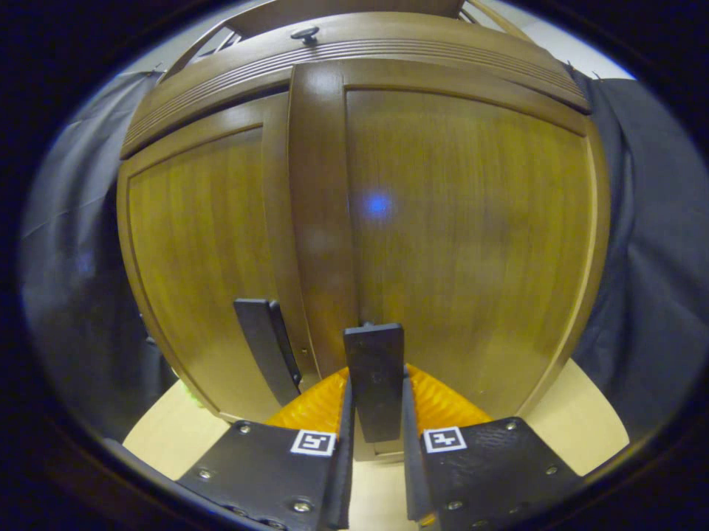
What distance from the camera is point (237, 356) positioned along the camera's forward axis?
0.179 metres

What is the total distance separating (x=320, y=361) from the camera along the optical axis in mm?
149

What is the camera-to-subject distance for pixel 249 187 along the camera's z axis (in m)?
0.121

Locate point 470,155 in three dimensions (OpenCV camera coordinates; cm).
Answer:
(6.0, -6.8, 10.4)

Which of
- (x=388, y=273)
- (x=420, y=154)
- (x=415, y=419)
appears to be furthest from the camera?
(x=388, y=273)

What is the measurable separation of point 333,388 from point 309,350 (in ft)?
0.151

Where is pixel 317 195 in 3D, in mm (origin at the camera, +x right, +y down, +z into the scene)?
(-19, -39, 112)

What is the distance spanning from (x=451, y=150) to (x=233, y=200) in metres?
0.127

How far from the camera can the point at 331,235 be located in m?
0.119

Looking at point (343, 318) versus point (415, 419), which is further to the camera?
point (343, 318)

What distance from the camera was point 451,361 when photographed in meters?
0.154

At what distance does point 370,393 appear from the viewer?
0.365 ft

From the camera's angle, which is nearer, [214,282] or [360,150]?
[360,150]

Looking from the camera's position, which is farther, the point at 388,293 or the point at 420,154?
the point at 388,293

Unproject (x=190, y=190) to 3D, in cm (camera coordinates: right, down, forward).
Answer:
(-11.1, -5.7, 12.4)

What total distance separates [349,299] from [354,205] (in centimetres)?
5.8

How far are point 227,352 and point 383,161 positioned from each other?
209mm

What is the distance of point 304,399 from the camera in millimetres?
92

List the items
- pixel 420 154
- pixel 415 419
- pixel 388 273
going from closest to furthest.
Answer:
pixel 415 419
pixel 420 154
pixel 388 273

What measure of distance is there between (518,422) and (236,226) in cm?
17.4

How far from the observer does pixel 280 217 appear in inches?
4.56

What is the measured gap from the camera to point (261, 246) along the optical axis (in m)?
0.132

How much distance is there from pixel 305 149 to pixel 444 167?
0.235 feet
